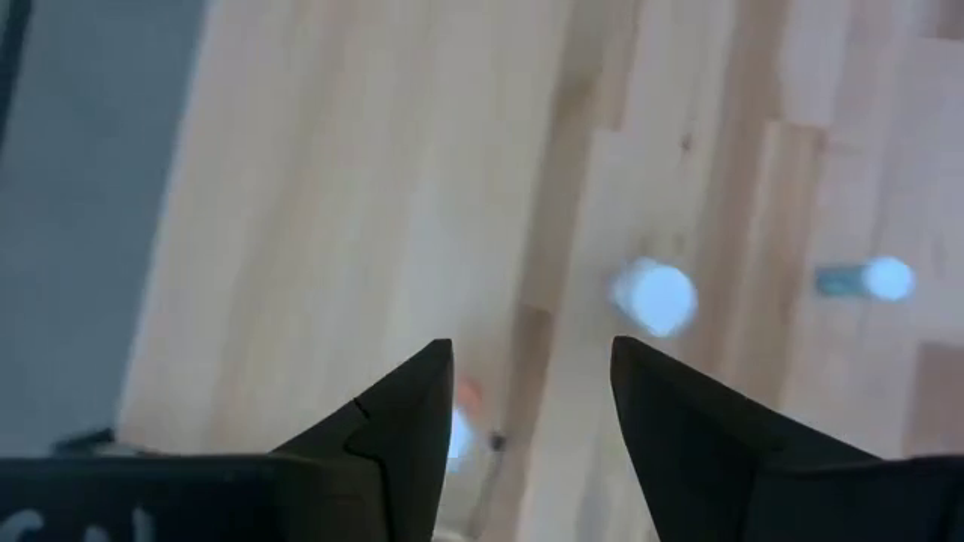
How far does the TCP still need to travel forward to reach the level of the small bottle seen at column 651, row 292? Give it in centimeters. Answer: I'd say 17.6 cm.
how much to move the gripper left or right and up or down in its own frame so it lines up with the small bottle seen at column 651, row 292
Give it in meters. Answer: Move the gripper 0.088 m right and 0.054 m down.
